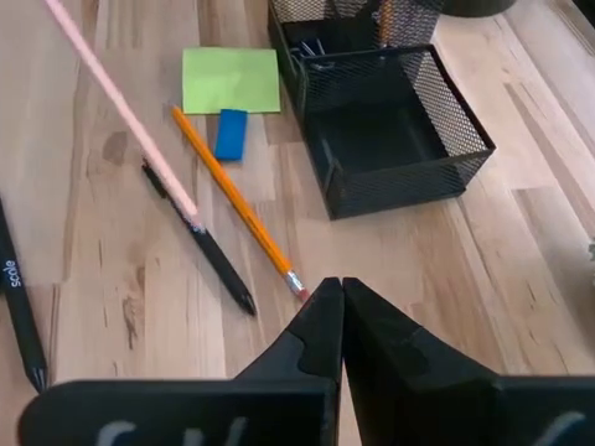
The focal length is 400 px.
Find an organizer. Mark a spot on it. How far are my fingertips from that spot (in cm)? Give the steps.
Where the fingertips would meet: at (346, 293), depth ≈ 10.9 cm
Organizer: at (397, 140), depth ≈ 31.7 cm
Ahead = object depth - fingertip depth = 31.7 - 10.9 = 20.8 cm
Right of the fingertips ≈ 6.0 cm
Down from the fingertips ≈ -8.5 cm
Total distance = √(ahead² + right² + down²) = √(20.8² + 6.0² + (-8.5)²) = 23.3 cm
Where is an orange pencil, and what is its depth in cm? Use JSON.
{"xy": [248, 217], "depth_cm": 26.7}
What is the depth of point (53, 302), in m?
0.232
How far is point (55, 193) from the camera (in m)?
0.266
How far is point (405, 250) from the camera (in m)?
0.272
